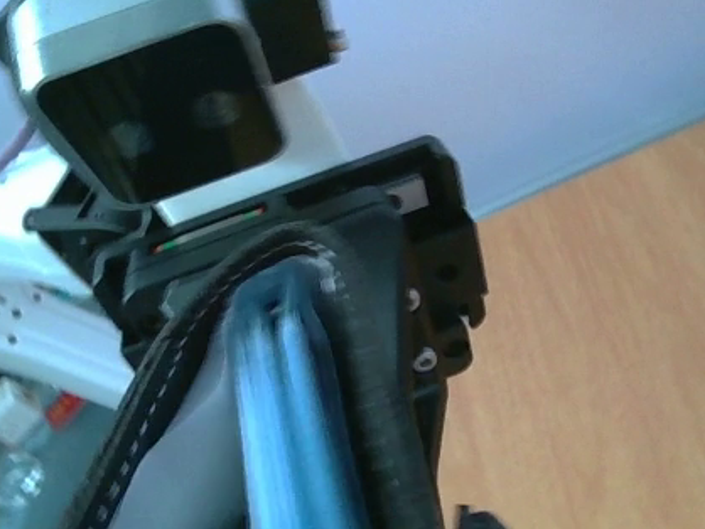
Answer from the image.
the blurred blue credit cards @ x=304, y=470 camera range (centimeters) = 7.6
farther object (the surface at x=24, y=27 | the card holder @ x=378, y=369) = surface at x=24, y=27
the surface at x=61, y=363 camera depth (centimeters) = 43.6
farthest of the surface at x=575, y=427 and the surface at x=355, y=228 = surface at x=575, y=427
